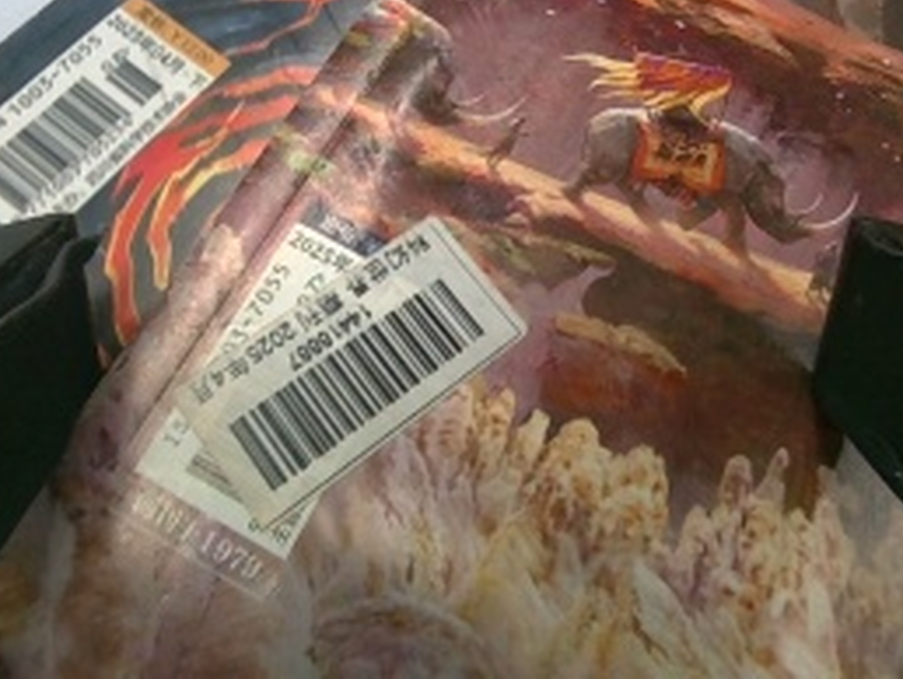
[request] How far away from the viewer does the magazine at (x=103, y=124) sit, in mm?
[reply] ~109 mm
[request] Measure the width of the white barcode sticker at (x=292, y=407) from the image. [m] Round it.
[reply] ~0.02 m
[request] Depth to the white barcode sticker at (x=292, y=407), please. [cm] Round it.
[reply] ~9 cm
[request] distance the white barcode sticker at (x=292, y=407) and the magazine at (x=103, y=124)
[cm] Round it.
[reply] ~5 cm
